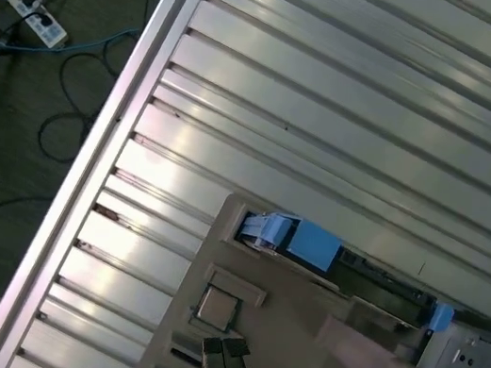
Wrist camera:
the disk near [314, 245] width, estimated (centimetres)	2.6
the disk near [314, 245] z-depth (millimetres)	213
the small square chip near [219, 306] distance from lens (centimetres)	35.4
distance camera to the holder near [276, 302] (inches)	14.3
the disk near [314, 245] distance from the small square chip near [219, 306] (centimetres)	16.4
